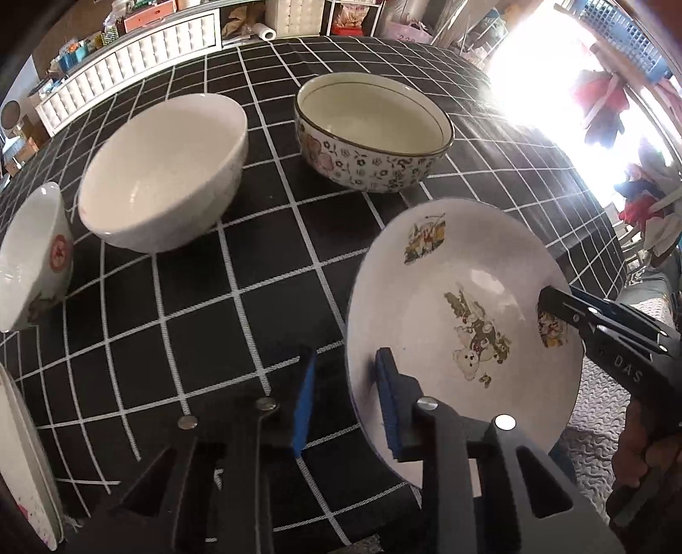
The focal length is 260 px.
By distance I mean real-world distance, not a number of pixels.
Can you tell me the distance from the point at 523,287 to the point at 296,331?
16.0 centimetres

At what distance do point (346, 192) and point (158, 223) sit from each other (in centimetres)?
12.4

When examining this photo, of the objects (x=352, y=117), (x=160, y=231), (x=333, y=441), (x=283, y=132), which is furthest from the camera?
(x=283, y=132)

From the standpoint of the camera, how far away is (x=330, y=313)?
144mm

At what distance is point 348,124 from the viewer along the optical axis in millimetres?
168

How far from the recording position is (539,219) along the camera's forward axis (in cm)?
20.9

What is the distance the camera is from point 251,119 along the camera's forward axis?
18.9 cm

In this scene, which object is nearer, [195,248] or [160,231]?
[160,231]

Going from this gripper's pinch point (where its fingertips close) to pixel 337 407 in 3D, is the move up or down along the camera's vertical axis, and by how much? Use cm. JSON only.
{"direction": "down", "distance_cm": 3.0}

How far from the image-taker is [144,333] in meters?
0.121

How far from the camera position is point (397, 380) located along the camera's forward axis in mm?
90

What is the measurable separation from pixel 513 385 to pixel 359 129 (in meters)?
0.213

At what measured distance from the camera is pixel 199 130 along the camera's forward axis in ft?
0.420

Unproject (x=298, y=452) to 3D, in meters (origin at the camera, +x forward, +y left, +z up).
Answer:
(0.063, 0.013, -0.048)

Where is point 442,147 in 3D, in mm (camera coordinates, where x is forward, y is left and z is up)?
(129, -57, 80)

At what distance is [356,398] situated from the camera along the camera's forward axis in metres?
0.098

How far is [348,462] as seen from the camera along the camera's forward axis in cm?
11.7

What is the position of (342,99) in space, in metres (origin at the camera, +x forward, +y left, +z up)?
(0.155, 0.002, 0.136)

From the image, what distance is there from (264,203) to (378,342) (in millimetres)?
114

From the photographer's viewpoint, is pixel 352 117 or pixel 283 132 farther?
pixel 283 132

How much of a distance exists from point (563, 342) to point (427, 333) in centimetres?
11.4

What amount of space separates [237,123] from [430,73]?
35.0 cm

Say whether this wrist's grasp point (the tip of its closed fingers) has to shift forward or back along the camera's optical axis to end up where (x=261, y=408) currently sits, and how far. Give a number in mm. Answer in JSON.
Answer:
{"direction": "back", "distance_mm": 58}

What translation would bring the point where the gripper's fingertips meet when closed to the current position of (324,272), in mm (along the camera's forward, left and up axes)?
(21, 11, 42)

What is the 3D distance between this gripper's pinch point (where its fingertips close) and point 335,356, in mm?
8

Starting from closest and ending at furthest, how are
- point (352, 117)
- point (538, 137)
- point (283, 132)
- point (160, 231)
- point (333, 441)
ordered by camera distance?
point (160, 231) < point (333, 441) < point (352, 117) < point (283, 132) < point (538, 137)

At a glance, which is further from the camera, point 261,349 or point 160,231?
point 261,349
